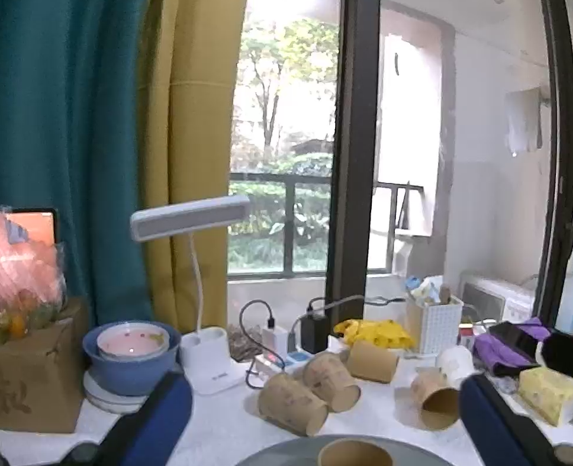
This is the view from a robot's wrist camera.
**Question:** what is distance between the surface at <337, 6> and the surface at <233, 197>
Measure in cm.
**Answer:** Around 61.3 centimetres.

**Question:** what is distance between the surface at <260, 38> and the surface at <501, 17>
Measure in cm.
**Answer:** Around 81.1 centimetres.

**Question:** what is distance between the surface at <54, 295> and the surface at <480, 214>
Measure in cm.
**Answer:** Around 109.7 centimetres.

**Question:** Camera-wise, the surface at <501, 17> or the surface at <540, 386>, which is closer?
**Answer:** The surface at <540, 386>.

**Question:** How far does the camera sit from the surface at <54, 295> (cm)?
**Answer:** Around 47.7 centimetres.

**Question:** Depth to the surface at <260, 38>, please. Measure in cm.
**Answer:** Around 72.0 centimetres.

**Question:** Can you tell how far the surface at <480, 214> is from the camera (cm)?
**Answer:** Around 99.8 centimetres.

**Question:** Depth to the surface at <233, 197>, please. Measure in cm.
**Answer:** Around 44.8 centimetres.

